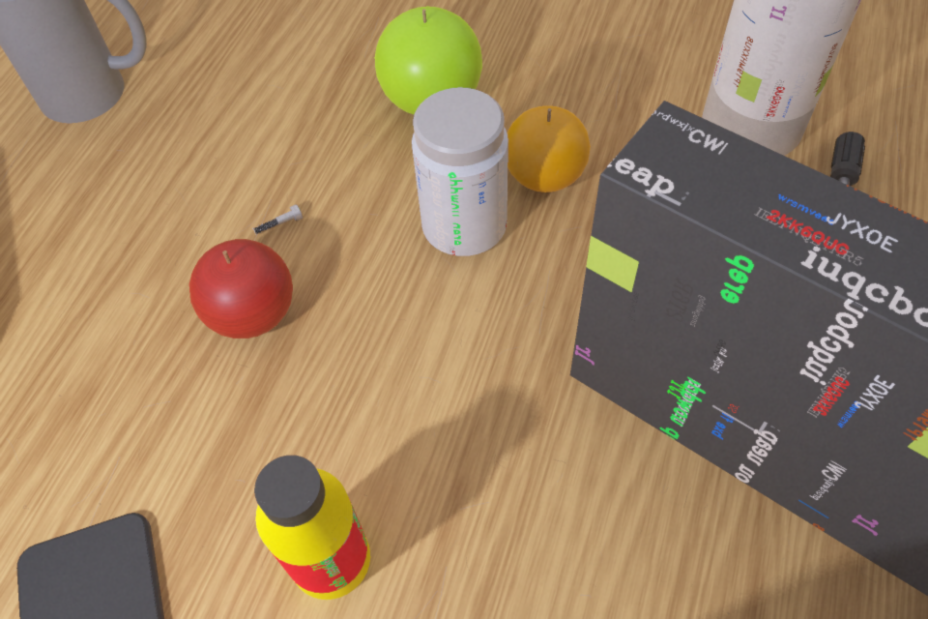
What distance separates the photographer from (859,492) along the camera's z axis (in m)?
0.427

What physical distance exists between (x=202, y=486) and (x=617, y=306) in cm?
26.9

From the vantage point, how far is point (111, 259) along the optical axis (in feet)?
1.968

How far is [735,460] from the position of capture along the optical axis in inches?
19.01

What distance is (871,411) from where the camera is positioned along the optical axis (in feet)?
1.232

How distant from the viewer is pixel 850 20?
536 mm

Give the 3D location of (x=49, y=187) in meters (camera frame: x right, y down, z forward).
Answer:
(-0.314, -0.093, 0.639)

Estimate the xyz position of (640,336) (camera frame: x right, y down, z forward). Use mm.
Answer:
(94, 14, 451)

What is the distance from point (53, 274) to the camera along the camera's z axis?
59.5 centimetres

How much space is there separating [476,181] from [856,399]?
251 mm

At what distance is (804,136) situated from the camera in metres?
0.639

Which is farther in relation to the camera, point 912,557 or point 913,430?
point 912,557

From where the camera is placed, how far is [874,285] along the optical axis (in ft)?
1.110

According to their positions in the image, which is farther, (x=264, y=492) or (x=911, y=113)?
(x=911, y=113)

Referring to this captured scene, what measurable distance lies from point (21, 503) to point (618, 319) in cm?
36.8

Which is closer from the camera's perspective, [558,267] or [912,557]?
[912,557]

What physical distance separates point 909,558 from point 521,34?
488mm
